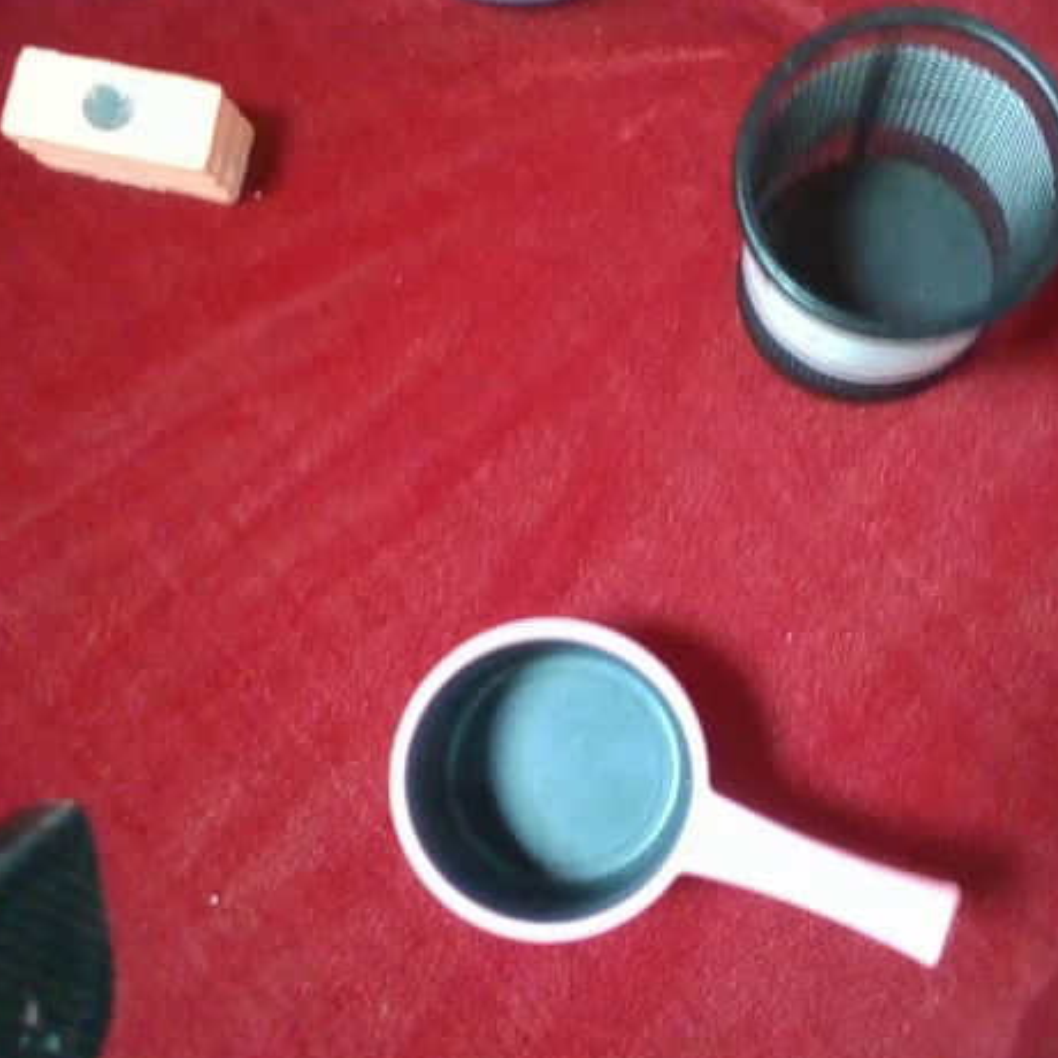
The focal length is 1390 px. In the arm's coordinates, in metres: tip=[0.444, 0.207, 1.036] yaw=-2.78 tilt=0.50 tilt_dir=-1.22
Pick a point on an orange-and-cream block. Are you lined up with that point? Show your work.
Orange-and-cream block: at (106, 120)
Where the gripper would land: (643, 744)
Error right in the picture ≈ -0.161 m
Error up in the picture ≈ 0.193 m
Picture right, in the arm's axes = (cos(yaw), sin(yaw)) = (cos(-2.78), sin(-2.78)) = (-0.935, -0.354)
Picture up, in the arm's axes = (-sin(yaw), cos(yaw)) = (0.354, -0.935)
Move = error right × picture right + error up × picture up = -0.161 × (-0.935, -0.354) + 0.193 × (0.354, -0.935) = (0.219, -0.123) m
Target = tip + move = (0.444, 0.207) + (0.219, -0.123) = (0.663, 0.084) m
Distance to move = √(0.219² + (-0.123)²) = 0.251 m
Lined up (within 0.02 m)? 0.251 ≥ 0.02, so no
